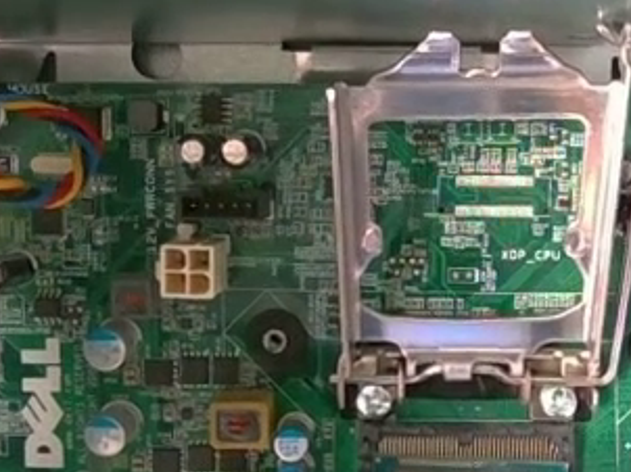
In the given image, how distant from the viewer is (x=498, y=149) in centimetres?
15.4

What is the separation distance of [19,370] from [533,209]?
0.343 ft

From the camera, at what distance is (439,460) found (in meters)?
0.158

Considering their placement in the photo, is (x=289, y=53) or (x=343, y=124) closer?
(x=343, y=124)

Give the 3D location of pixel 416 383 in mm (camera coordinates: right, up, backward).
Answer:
(20, -28, -159)

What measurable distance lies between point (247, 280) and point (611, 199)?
2.74 inches

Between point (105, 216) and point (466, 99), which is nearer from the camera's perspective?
point (466, 99)

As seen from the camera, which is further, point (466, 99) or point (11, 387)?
point (11, 387)

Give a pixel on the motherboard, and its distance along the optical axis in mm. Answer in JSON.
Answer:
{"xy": [151, 333], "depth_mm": 164}

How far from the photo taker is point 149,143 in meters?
0.160

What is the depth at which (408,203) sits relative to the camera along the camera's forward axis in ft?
0.515

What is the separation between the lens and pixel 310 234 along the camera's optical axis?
15.9cm

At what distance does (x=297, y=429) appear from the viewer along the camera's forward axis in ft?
0.523

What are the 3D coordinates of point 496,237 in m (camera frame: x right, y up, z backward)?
(0.035, 0.000, -0.156)

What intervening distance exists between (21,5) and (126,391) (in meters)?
0.076

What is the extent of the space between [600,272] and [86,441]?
0.100m

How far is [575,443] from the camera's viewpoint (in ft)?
0.521

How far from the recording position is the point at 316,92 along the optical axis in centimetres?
15.6
